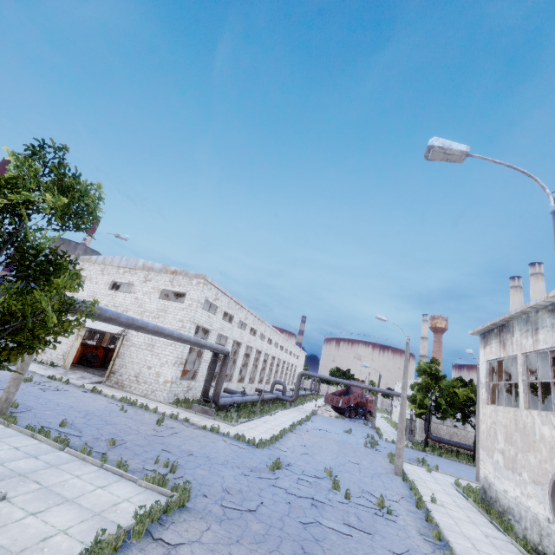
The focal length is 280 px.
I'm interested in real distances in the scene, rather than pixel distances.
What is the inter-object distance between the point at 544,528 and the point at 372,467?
8865mm

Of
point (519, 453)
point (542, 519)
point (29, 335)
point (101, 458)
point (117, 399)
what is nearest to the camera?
point (29, 335)

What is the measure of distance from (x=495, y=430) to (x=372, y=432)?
22.3 metres

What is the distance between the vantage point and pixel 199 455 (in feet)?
43.0

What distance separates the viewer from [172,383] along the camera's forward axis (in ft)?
77.5

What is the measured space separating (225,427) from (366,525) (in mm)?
11796

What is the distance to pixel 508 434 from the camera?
555 inches

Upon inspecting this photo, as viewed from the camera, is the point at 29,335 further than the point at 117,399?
No

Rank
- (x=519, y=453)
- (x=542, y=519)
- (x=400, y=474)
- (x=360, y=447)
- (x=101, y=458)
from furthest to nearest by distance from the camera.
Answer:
1. (x=360, y=447)
2. (x=400, y=474)
3. (x=519, y=453)
4. (x=542, y=519)
5. (x=101, y=458)

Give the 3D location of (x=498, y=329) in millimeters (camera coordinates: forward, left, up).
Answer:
(16562, -13172, -3080)

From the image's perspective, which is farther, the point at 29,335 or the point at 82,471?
the point at 82,471

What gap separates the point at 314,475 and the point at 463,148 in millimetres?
15339

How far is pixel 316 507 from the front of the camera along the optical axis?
10641mm

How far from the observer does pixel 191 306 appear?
25.7 m

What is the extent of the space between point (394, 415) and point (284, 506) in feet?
186

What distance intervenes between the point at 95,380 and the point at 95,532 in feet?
70.4

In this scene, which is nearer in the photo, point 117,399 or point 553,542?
point 553,542

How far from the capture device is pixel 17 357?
644cm

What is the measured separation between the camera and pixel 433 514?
1230 centimetres

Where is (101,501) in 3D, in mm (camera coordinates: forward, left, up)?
(7863, 4976, -6352)

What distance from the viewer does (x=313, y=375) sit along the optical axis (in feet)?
131

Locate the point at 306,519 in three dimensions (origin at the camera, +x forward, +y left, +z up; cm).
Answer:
(957, -100, -833)

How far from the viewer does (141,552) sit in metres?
6.34
